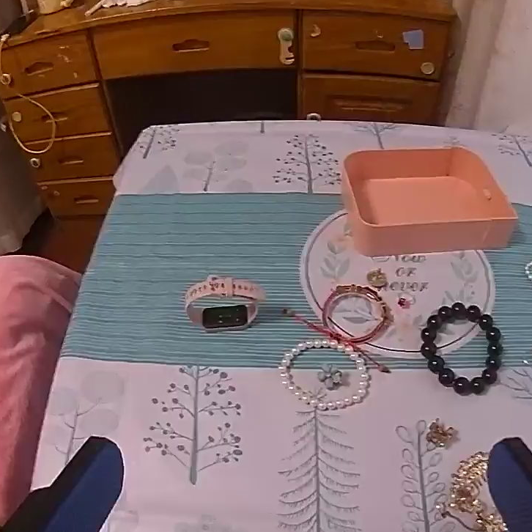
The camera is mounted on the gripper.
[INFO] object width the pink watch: 6.3 centimetres.
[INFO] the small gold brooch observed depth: 34.3 centimetres.
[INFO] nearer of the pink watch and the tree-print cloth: The tree-print cloth.
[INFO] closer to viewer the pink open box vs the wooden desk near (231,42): The pink open box.
